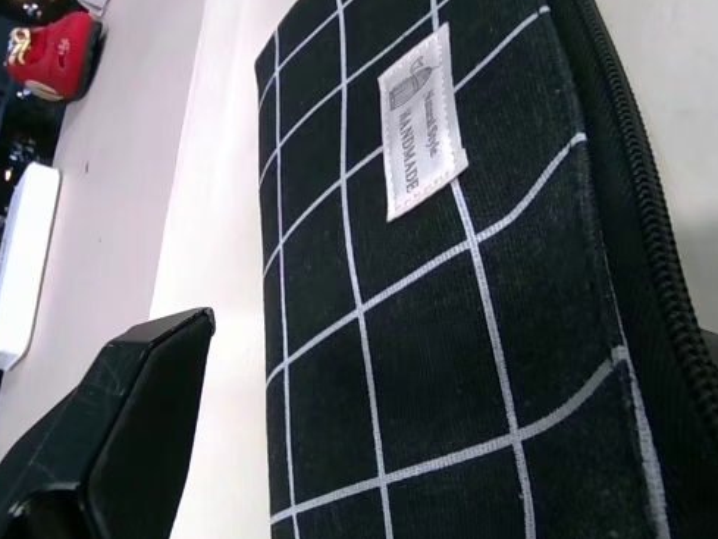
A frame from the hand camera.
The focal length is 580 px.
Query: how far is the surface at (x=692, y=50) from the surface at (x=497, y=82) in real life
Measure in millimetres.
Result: around 39 mm
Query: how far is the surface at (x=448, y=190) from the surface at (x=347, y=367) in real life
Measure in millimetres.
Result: around 45 mm
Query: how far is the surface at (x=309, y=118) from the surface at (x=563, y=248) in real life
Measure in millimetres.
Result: around 114 mm
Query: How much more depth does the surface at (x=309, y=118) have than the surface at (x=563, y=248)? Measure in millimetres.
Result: around 93 mm
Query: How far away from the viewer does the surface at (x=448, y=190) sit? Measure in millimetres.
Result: around 121 mm
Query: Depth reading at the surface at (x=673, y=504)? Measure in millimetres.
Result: around 68 mm
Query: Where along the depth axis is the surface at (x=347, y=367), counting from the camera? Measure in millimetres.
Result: around 131 mm
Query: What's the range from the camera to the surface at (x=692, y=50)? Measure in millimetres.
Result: around 116 mm
